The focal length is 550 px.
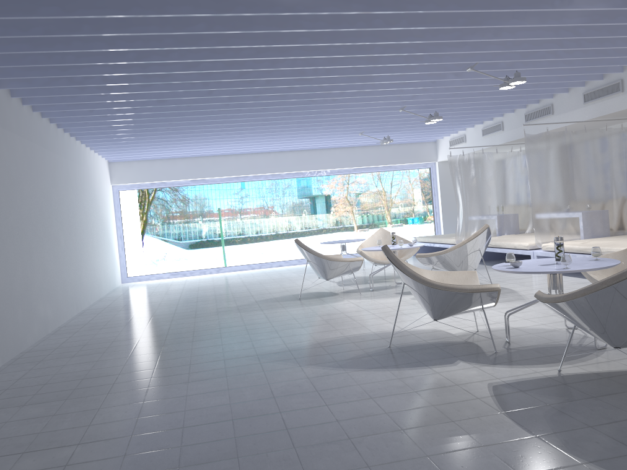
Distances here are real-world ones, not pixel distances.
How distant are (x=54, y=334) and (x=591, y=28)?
20.3ft

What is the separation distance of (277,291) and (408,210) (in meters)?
7.14

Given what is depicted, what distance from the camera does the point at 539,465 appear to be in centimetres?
207

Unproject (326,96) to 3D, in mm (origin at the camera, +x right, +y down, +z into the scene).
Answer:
(165, -1707, 6787)

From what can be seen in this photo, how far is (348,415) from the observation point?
2.75m

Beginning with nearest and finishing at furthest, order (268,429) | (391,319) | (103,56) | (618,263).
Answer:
(268,429) → (618,263) → (103,56) → (391,319)

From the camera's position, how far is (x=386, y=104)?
7.67 metres

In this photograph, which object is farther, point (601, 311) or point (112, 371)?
point (112, 371)

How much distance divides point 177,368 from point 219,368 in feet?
1.07

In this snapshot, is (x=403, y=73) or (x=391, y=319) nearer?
(x=391, y=319)

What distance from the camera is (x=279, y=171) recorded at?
458 inches

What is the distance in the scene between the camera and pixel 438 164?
12336mm

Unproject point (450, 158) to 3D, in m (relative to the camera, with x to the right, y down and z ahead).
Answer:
(2.35, -1.31, 9.40)

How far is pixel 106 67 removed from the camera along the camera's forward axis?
4964 millimetres

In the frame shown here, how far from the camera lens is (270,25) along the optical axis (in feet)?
13.8

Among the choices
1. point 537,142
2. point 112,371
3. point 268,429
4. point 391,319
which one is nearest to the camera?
point 268,429

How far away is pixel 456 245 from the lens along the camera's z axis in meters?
6.16

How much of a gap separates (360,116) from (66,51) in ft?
16.0

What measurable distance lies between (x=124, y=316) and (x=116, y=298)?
2.13m

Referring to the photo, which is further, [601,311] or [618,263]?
[618,263]

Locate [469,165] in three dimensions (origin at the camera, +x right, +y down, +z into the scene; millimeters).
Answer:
(2692, -1205, 9449)

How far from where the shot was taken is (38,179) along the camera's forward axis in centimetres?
613

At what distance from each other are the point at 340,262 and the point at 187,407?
12.1 feet
